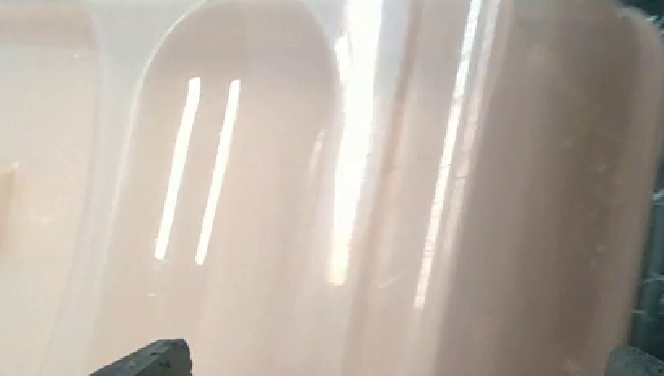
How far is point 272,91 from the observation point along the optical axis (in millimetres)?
185

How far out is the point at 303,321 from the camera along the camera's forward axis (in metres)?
0.165

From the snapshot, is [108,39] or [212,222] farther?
[108,39]

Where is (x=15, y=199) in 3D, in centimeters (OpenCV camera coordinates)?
(-9.6, 0.4, 22.6)

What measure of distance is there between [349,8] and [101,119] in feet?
0.270

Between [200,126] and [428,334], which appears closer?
[428,334]

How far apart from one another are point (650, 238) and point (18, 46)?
267 mm

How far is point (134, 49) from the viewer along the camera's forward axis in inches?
8.19

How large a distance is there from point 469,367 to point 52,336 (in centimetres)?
12.5

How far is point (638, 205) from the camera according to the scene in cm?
23.1

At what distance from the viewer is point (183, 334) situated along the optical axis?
0.188 metres

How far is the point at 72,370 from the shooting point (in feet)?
0.657

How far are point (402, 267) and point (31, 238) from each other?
0.126m

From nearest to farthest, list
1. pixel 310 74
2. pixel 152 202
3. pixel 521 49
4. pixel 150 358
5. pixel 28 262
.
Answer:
pixel 150 358
pixel 521 49
pixel 310 74
pixel 152 202
pixel 28 262

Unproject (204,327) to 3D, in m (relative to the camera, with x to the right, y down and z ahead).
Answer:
(-0.033, 0.037, 0.185)

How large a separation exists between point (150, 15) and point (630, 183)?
154 millimetres

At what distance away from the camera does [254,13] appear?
0.188 meters

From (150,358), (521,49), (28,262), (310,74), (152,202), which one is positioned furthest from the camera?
(28,262)

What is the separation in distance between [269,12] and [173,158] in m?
0.047

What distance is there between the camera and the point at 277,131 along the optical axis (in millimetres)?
182

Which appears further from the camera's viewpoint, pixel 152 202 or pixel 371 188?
pixel 152 202

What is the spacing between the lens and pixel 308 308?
0.164 meters

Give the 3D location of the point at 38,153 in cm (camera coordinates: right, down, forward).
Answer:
(-8.8, -0.9, 22.6)
